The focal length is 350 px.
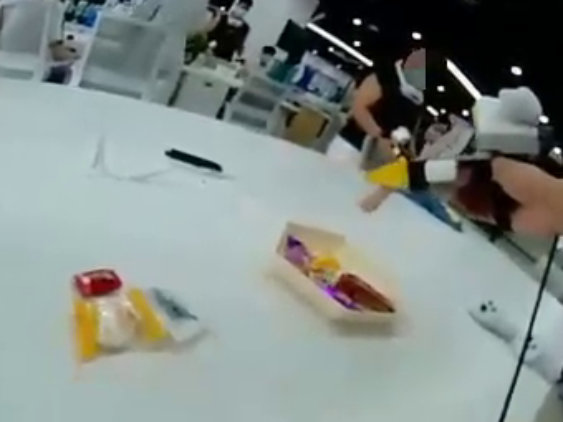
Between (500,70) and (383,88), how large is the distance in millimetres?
3537

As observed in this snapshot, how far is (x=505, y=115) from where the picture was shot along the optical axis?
298 mm

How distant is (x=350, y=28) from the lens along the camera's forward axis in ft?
17.134

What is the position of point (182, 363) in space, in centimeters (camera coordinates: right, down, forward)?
(-8.3, 11.6, 25.5)

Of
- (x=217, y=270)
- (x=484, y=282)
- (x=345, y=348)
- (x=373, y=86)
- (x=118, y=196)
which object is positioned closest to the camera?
(x=345, y=348)

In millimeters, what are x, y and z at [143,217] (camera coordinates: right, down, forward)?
(-178, 2, 428)

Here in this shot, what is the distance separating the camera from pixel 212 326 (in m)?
0.309

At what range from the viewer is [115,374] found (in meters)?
0.217

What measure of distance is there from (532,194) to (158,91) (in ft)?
6.792

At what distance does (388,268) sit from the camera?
625mm

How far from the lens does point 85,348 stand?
0.218 meters

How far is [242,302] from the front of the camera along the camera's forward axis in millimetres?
361

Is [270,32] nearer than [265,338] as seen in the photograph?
No

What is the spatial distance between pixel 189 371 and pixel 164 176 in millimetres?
385

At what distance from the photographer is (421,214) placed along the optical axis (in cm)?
130.1

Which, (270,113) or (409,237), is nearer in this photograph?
(409,237)

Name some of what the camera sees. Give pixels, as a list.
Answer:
- open cardboard tray (333, 277)

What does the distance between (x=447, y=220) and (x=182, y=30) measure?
6.597ft
